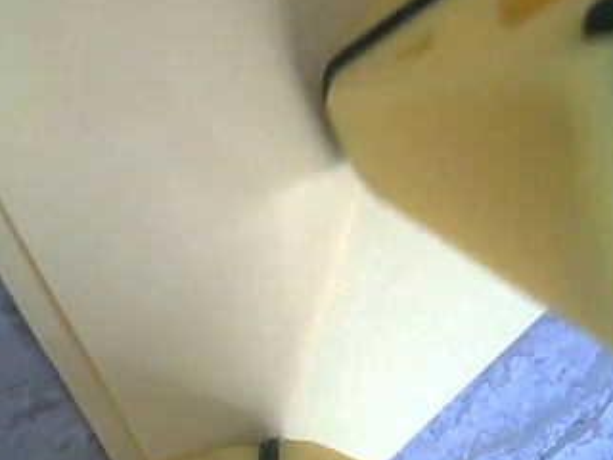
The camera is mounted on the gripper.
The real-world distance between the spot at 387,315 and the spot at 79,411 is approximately 44 millimeters.
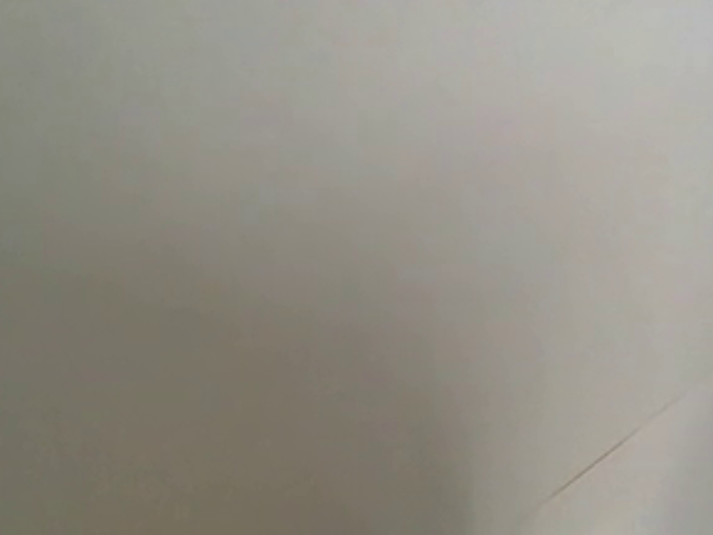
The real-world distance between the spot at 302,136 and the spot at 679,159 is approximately 46 millimeters.
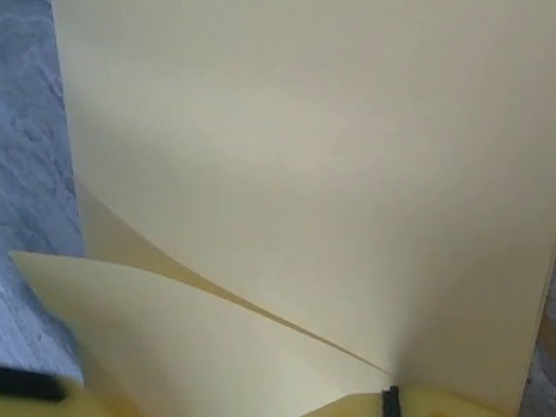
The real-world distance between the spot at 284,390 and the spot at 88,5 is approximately 75 millimeters.
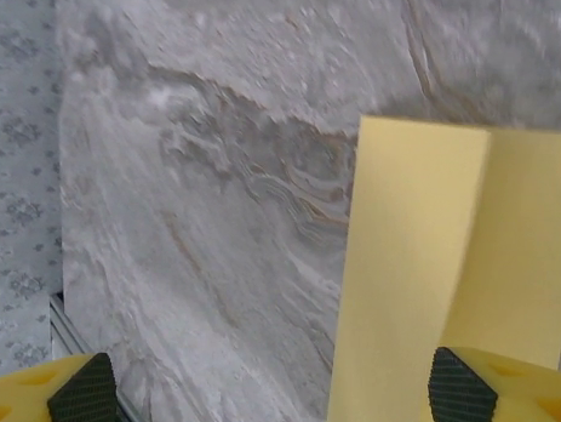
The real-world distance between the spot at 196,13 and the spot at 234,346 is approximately 226 millimeters.
